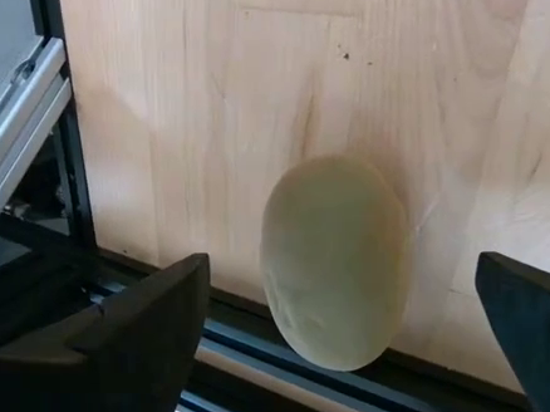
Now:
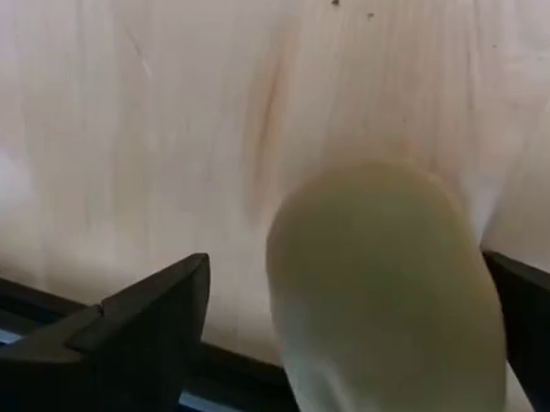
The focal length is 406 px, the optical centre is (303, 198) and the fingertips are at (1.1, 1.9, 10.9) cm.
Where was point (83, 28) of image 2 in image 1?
[188, 81]
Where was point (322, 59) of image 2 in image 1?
[339, 93]
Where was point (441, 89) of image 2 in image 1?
[421, 109]
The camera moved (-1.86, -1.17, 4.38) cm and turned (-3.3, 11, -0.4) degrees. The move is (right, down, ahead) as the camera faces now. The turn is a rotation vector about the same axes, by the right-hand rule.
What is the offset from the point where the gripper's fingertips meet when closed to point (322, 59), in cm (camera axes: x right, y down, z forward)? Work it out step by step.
Match in image 1: (339, 93)
Lens distortion: small
With the camera's turn undone = (339, 93) rotated by (3.3, -11, 0.4) degrees = (262, 67)
Disparity in x = 262 - 322 = -60 px
Pixels from centre = 262 - 303 = -41 px
Depth = (focal length * move right - pixels from centre * move ahead) / disparity = (406 * (-1.86) - (-41) * 4.38) / (-60) = (-755.16 - (-179.58)) / (-60) = -575.58 / (-60) = 9.6 cm
Right of the camera = (x - centre x) * depth / focal length = (322 - 303) * 9.6 / 406 = 0.4 cm
Down from the camera = (y - centre y) * depth / focal length = (59 - 198) * 9.6 / 406 = -3.3 cm
Offset = (right, down, depth) - fingertips = (0.4, -3.3, 9.6) - (1.1, 1.9, 10.9) = (-0.7, -5.2, -1.3) cm
Between the fingers? no
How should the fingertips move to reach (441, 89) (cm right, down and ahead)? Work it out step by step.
Match in image 1: (421, 109)
Lens distortion: small
With the camera's turn undone = (421, 109) rotated by (3.3, -11, 0.4) degrees = (342, 88)
Disparity in x = 342 - 441 = -99 px
Pixels from centre = 342 - 303 = 39 px
Depth = (focal length * move right - pixels from centre * move ahead) / disparity = (406 * (-1.86) - 39 * 4.38) / (-99) = (-755.16 - 170.82) / (-99) = -925.98 / (-99) = 9.4 cm
Right of the camera = (x - centre x) * depth / focal length = (441 - 303) * 9.4 / 406 = 3.2 cm
Down from the camera = (y - centre y) * depth / focal length = (89 - 198) * 9.4 / 406 = -2.5 cm
Offset = (right, down, depth) - fingertips = (3.2, -2.5, 9.4) - (1.1, 1.9, 10.9) = (2.1, -4.4, -1.5) cm
Between the fingers? no
